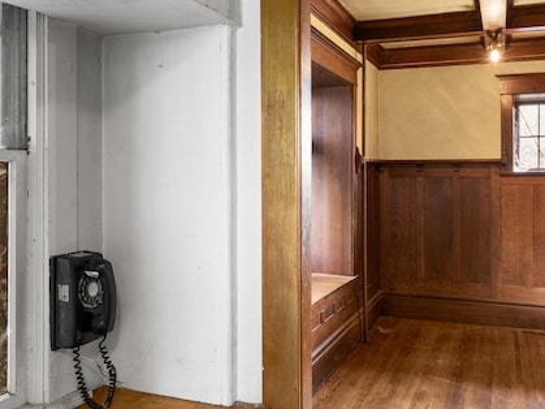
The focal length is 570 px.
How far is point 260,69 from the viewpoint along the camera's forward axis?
1718 mm

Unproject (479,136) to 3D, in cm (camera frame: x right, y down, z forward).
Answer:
(199, -66, 549)

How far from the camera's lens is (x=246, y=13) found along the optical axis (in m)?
1.75

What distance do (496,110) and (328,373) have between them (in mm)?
3018

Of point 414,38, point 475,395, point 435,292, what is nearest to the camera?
point 475,395

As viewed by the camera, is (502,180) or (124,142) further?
(502,180)

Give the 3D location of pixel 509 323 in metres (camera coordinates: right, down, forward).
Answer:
(2.21, 1.11, 5.41)

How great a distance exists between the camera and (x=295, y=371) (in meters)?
1.71

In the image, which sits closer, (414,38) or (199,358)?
(199,358)

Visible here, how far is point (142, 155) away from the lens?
6.12 ft

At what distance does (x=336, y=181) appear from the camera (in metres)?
4.79

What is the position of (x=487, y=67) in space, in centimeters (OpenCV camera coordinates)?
(205, -131, 542)

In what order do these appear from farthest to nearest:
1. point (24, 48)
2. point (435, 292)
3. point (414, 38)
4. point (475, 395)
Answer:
point (435, 292) → point (414, 38) → point (475, 395) → point (24, 48)

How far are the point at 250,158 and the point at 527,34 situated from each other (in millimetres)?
4291

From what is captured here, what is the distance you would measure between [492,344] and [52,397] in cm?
408

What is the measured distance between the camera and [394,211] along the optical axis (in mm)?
5821

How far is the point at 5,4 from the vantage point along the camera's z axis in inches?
63.1

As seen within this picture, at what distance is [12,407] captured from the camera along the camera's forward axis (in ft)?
5.41

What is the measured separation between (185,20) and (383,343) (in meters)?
3.86

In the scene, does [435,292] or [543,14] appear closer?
[543,14]

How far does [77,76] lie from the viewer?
1798mm

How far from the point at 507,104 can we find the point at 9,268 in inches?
193

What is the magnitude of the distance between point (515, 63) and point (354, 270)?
2.50 metres
